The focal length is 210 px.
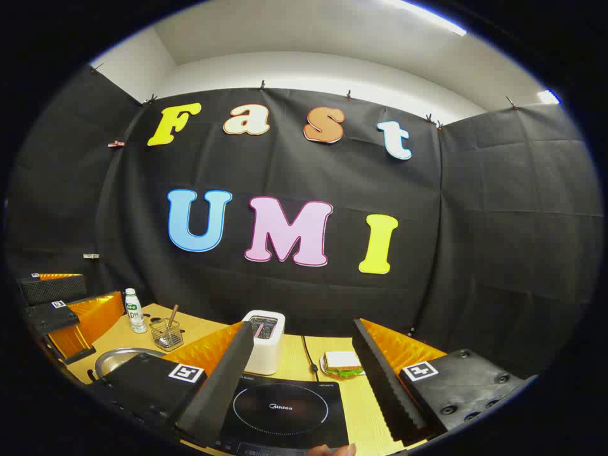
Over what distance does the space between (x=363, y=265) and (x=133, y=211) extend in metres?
1.249

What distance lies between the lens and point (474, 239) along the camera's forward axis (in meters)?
0.773

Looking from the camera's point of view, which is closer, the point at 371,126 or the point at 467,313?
the point at 467,313

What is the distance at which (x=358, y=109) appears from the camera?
41.61 inches

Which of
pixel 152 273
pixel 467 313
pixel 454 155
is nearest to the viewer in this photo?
pixel 467 313

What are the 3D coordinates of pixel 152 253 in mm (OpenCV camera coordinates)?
(-774, 140, 842)

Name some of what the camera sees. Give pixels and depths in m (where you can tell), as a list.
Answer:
- wire basket (167, 334)
- plate (323, 367): 0.510 m
- small bottle (133, 310)
- white toaster (263, 342): 0.459 m
- black induction cooktop (283, 405)

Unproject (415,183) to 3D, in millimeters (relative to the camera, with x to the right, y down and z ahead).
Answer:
(615, -283, 1000)

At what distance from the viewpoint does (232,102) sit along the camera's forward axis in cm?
99.4

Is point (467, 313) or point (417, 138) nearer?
point (467, 313)

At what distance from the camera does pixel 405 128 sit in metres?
1.053

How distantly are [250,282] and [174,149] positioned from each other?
3.024ft

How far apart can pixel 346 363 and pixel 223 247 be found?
755 millimetres

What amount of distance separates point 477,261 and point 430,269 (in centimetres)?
28.9

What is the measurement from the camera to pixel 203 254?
0.904m

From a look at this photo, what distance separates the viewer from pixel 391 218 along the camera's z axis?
38.13 inches

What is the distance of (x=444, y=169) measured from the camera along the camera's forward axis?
101.9 cm

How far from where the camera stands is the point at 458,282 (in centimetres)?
79.4
